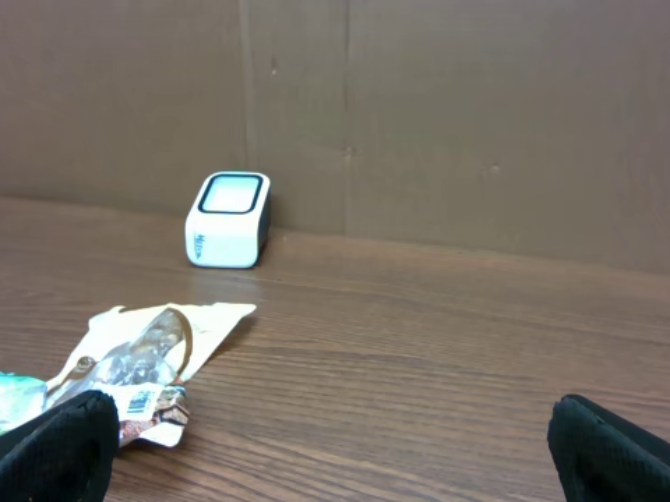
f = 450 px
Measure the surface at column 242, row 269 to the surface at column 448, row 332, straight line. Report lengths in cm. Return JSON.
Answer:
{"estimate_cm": 26.1}
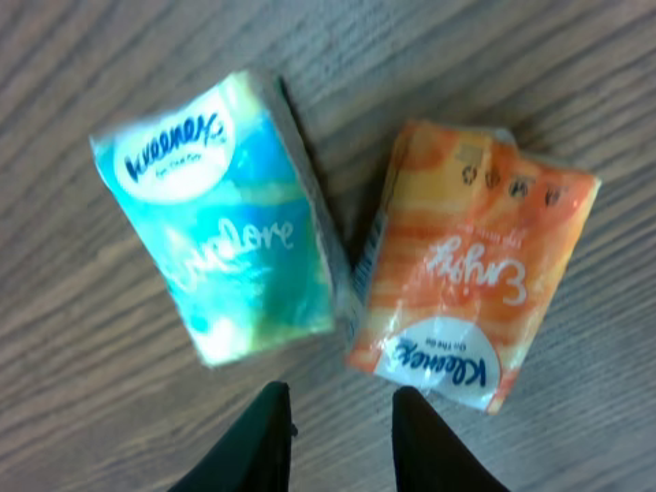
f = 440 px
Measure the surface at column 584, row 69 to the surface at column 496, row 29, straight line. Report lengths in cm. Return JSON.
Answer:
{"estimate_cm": 2.8}
